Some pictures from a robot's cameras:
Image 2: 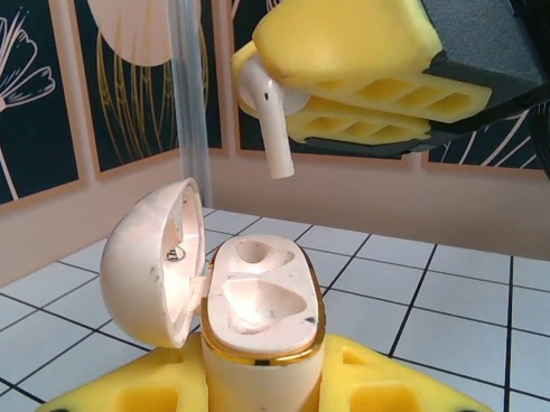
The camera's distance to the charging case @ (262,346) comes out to 6.9 cm.
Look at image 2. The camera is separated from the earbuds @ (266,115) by 10.2 cm.
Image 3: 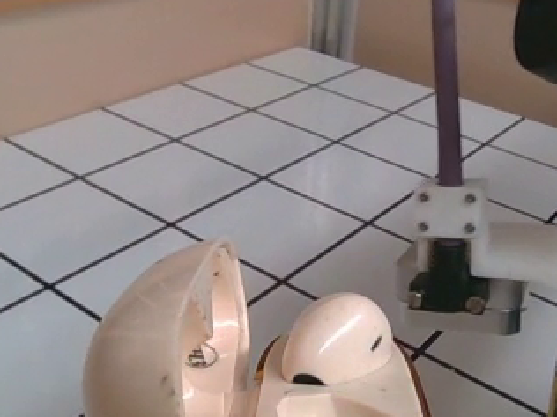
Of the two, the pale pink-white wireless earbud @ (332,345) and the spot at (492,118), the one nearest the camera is the pale pink-white wireless earbud @ (332,345).
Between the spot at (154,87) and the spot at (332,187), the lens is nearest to the spot at (332,187).
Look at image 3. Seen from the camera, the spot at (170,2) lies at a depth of 69.4 cm.
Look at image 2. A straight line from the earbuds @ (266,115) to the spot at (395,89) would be 3.2 cm long.
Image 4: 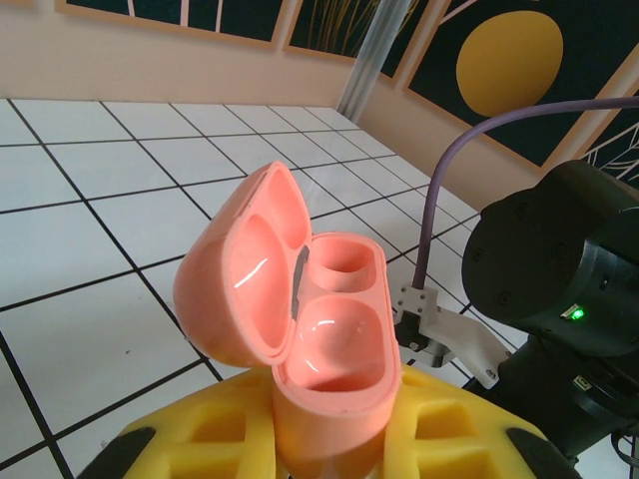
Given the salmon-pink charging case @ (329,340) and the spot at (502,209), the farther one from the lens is the spot at (502,209).
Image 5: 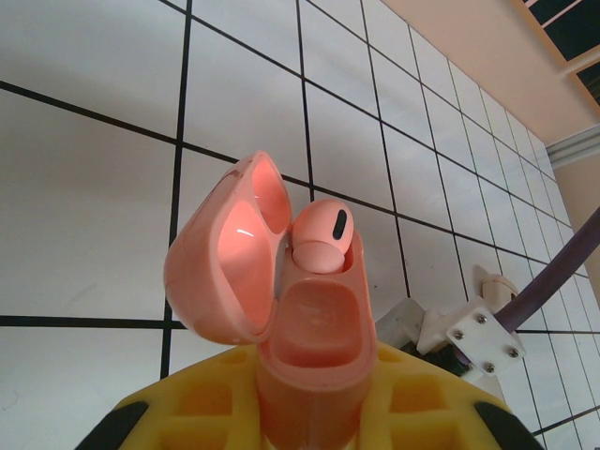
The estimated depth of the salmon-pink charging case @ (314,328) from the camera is 7.1 cm.
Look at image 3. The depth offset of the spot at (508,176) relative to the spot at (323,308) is 49.4 cm.
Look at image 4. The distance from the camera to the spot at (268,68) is 68.8 cm.
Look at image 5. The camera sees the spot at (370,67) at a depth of 38.8 cm.
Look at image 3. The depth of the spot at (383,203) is 53.8 cm.
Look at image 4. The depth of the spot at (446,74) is 76.8 cm.
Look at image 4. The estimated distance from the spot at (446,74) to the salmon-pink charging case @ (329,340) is 81.5 cm.
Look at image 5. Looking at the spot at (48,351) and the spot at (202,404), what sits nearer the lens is the spot at (202,404).
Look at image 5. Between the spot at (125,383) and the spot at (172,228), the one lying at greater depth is the spot at (172,228).
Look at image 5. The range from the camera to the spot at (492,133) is 58.7 cm.
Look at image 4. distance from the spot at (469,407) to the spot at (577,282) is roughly 9.2 cm
